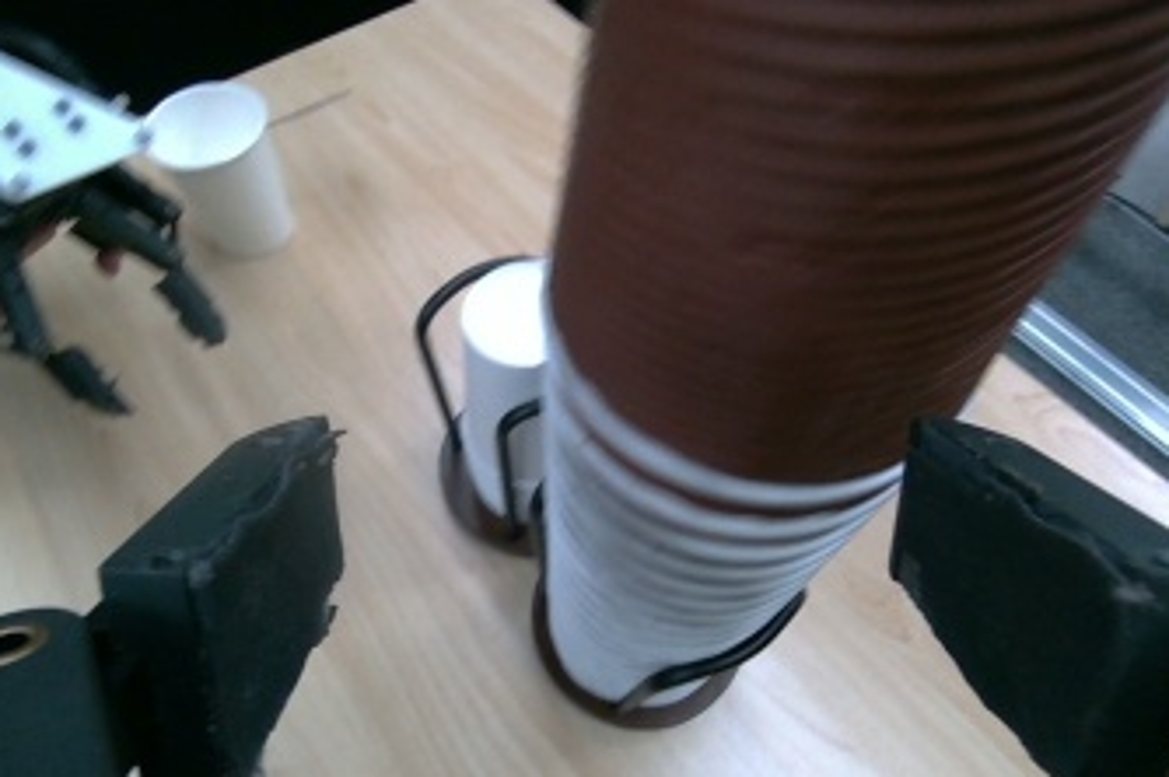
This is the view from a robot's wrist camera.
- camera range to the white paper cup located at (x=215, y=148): 49.7 cm
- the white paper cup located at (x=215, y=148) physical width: 6.2 cm
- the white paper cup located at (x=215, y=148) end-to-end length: 10.7 cm
